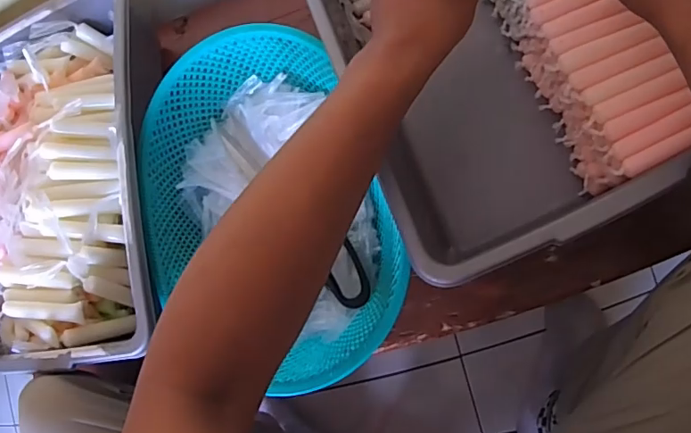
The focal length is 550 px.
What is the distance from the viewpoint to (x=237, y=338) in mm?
294

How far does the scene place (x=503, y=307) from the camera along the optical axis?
47.7 cm

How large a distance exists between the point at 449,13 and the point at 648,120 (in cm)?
17.8

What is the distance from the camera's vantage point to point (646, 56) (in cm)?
37.2

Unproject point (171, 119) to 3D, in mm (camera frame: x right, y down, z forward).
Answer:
(-166, -88, 498)

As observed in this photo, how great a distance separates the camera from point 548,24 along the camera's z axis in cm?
41.5

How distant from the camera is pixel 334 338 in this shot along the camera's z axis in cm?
45.2

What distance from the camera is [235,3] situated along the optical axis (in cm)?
61.7

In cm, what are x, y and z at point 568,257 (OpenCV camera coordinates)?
(20.1, 4.1, 47.0)

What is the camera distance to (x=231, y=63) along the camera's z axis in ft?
1.63

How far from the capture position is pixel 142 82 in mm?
616

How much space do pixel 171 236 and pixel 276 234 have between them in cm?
21.8

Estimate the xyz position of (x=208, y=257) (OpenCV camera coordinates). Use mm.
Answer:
(-78, 24, 307)

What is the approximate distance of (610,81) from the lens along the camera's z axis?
38.8cm
